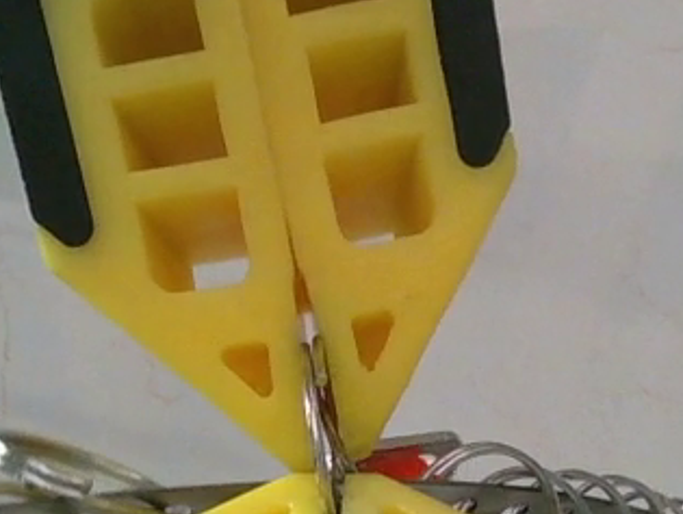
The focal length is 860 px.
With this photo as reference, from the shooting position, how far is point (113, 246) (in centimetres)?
8.7

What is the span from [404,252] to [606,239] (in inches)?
11.76

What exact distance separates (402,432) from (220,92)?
0.721ft

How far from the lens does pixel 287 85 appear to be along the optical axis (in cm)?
8.6

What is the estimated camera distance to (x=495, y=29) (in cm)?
8.7

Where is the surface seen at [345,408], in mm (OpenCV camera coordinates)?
(0, 16, 91)

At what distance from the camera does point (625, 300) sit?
13.42 inches

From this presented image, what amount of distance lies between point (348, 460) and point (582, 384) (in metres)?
0.234

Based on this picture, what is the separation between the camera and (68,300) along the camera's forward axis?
323 mm

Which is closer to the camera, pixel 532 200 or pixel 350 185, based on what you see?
pixel 350 185

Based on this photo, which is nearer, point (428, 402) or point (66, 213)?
point (66, 213)

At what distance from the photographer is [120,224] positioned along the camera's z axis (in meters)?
0.087

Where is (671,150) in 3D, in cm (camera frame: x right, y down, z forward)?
(16.3, -5.3, 42.0)

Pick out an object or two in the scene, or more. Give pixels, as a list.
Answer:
- keys (397, 458)

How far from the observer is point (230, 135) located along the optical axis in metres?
0.086

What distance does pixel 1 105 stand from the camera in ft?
1.360

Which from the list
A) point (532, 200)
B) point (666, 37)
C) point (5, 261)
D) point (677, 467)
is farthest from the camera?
point (666, 37)

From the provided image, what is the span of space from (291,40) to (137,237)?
2.5 cm
